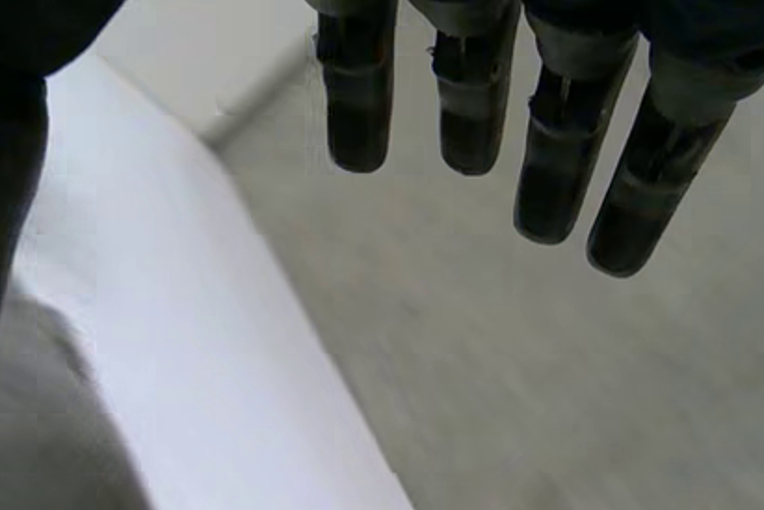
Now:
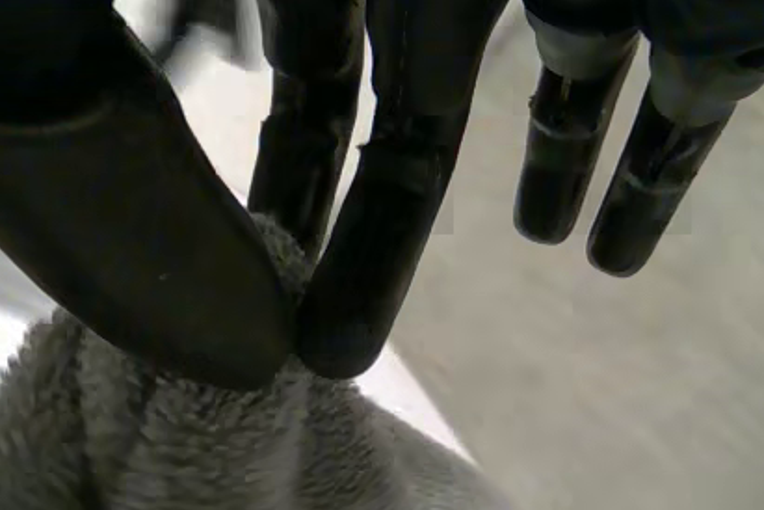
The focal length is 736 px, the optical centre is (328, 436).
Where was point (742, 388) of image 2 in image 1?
[604, 340]
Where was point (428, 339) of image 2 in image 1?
[316, 263]
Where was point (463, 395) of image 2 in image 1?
[345, 323]
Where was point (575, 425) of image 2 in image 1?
[448, 362]
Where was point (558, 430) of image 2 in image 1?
[431, 366]
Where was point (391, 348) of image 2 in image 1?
[278, 269]
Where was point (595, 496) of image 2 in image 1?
[459, 432]
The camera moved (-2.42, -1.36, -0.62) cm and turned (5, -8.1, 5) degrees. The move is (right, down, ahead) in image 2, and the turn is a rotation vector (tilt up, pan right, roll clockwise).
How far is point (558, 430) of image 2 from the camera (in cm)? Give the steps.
Match in image 1: (431, 366)
Lens distortion: small
Corrected for the turn = (431, 366) rotated by (-5, 8.1, -5) degrees = (535, 416)
Parallax in x = 535 - 558 = -23 px
Pixels from centre = 535 - 328 = 207 px
Depth = (focal length × move right - pixels from centre × move ahead) / parallax = (736 × (-2.42) - 207 × (-0.62)) / (-23) = (-1781.12 - (-128.34)) / (-23) = -1652.78 / (-23) = 71.9 cm
